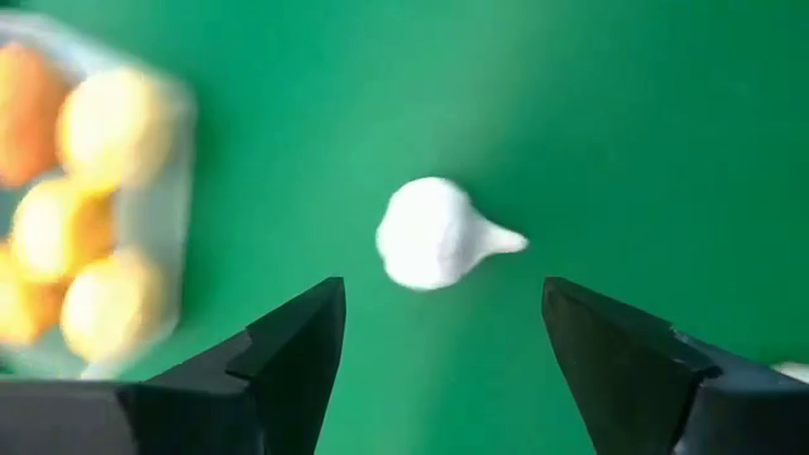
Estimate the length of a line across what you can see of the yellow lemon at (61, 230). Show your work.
True size ≈ 6.2 cm
Edges: (61, 178), (61, 281)
Size in pixels = 281 − 178 = 103 px
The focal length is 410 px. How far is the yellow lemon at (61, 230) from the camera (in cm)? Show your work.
Distance from the camera = focal length × true size ÷ size in pixels = 410 × 6.2 ÷ 103 = 24.7 cm
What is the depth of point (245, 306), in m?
0.27
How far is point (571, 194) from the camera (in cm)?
22.2
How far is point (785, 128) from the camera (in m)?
0.20
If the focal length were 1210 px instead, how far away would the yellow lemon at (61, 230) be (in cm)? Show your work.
Distance from the camera = focal length × true size ÷ size in pixels = 1210 × 6.2 ÷ 103 = 72.8 cm
